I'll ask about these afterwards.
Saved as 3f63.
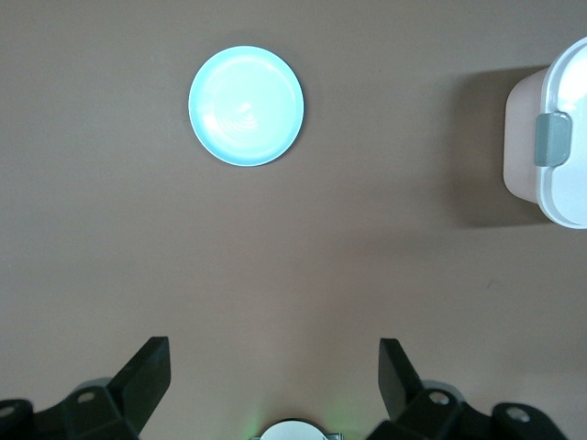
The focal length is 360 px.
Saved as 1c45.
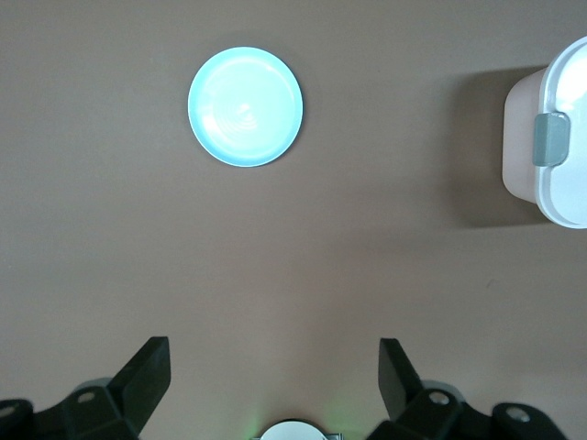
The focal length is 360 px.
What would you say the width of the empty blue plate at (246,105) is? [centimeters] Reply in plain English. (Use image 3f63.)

Around 18.6 centimetres, I'd say.

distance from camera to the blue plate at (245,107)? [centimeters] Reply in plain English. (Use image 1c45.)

57.9 centimetres or so.

